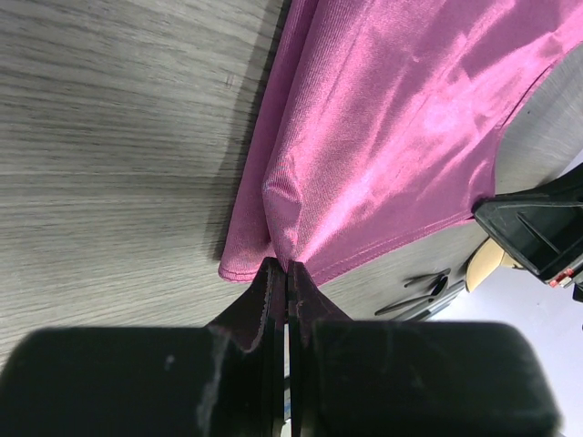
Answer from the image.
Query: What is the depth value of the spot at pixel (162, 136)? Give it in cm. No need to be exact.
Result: about 10 cm
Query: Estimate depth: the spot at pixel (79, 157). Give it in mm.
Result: about 93 mm
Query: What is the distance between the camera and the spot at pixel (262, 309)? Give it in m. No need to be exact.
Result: about 0.09 m
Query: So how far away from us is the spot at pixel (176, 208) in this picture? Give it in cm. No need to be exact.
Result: about 13 cm
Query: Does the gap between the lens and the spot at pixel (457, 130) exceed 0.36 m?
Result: nope
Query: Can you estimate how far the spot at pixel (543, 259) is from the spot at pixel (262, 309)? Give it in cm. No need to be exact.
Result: about 29 cm
